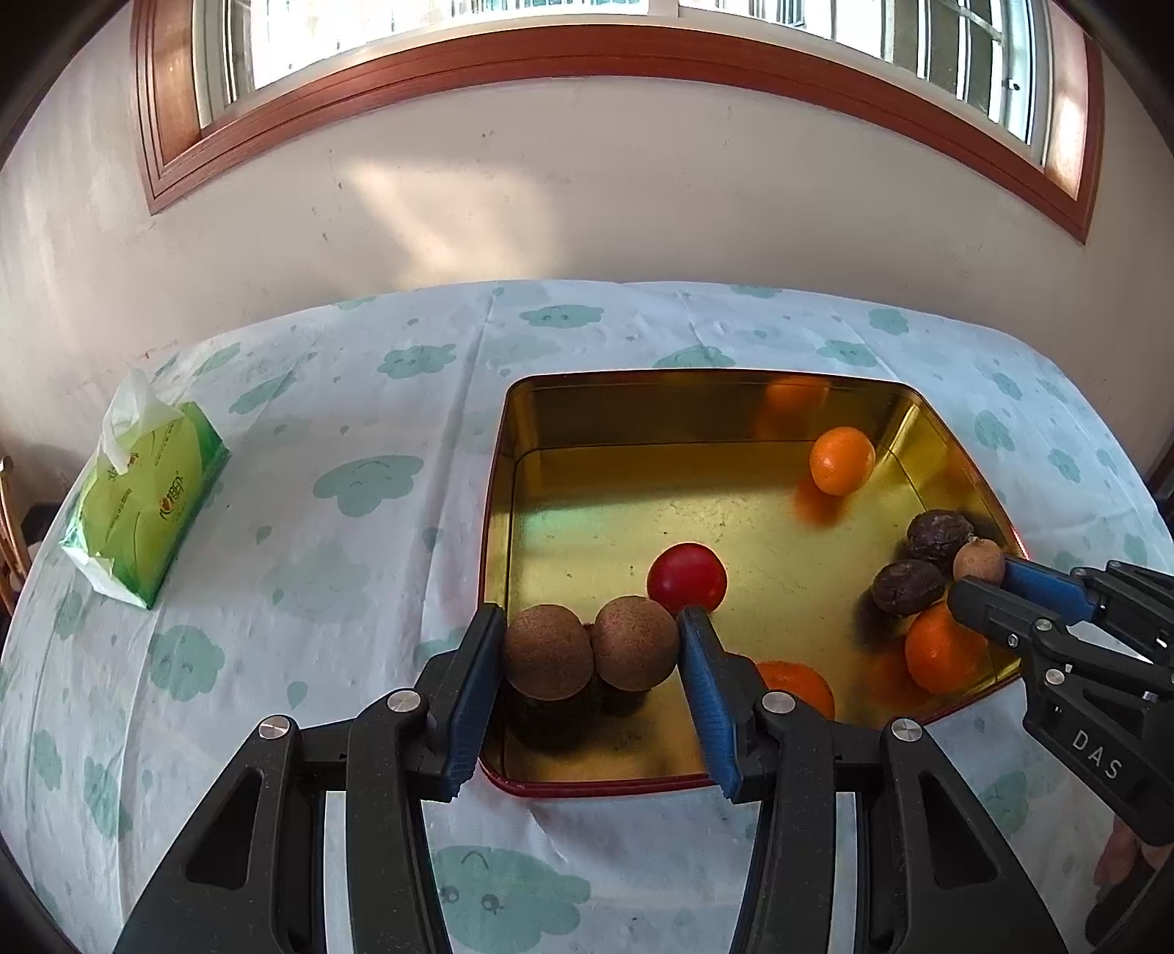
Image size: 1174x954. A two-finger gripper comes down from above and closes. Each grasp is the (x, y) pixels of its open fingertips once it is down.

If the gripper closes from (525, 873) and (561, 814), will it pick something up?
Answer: No

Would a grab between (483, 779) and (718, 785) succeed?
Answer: Yes

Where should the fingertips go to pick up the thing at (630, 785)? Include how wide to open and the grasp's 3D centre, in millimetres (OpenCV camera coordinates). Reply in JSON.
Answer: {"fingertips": [[599, 834], [601, 755]], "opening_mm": 27, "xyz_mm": [3, 93, 119]}

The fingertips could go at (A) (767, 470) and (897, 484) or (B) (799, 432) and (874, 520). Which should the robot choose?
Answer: A

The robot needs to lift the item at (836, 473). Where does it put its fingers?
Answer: [[780, 471], [883, 475]]

